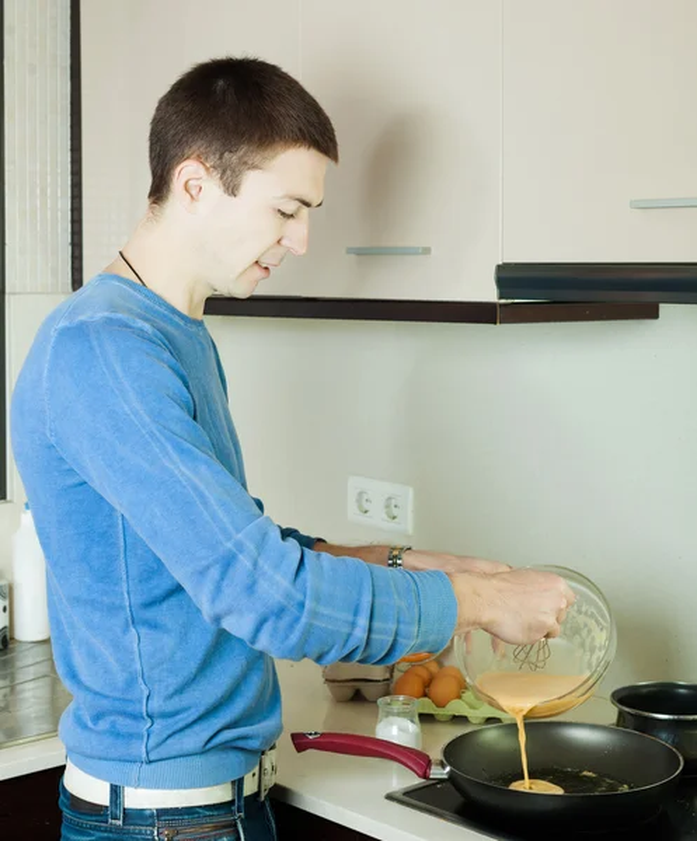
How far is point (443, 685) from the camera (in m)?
1.894
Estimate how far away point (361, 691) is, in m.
1.957
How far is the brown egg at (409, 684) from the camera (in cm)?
192.4
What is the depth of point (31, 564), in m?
2.365
